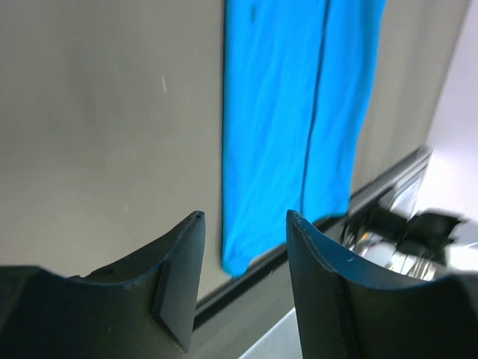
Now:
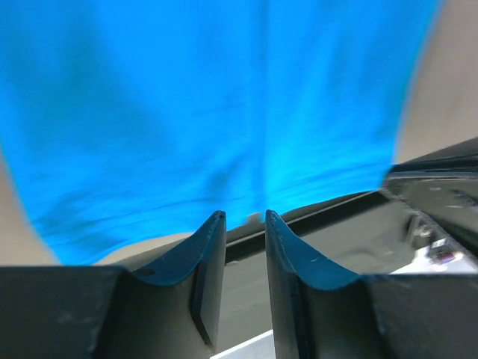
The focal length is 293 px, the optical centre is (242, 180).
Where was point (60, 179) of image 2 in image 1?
[240, 227]
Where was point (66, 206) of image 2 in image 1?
[238, 241]
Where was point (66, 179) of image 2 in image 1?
[242, 227]
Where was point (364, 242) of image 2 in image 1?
hidden
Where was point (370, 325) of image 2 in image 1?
on the gripper
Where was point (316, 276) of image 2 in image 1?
on the gripper
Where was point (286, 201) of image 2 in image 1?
hidden
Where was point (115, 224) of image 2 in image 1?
[251, 248]
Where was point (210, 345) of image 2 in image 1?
on the gripper
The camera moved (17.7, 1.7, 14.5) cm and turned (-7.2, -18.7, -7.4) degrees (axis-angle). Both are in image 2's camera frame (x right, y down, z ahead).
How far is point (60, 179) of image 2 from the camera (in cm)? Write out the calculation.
Same point in image 1: (240, 227)
Lens distortion: small
With the camera's turn undone = (240, 227) rotated by (7.2, 18.7, 7.4) degrees = (334, 197)
Parallax in x = 334 - 60 = 274 px
Pixels from centre = 334 - 242 = 92 px
Depth = (focal length * move right - pixels from centre * move ahead) / parallax = (293 * 17.7 - 92 * 14.5) / 274 = (5186.1 - 1334) / 274 = 3852.1 / 274 = 14.1 cm
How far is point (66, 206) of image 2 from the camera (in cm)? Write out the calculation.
Same point in image 1: (238, 241)
Lens distortion: small
With the camera's turn undone = (238, 241) rotated by (7.2, 18.7, 7.4) degrees = (330, 210)
Parallax in x = 330 - 66 = 264 px
Pixels from centre = 330 - 242 = 88 px
Depth = (focal length * move right - pixels from centre * move ahead) / parallax = (293 * 17.7 - 88 * 14.5) / 264 = (5186.1 - 1276) / 264 = 3910.1 / 264 = 14.8 cm
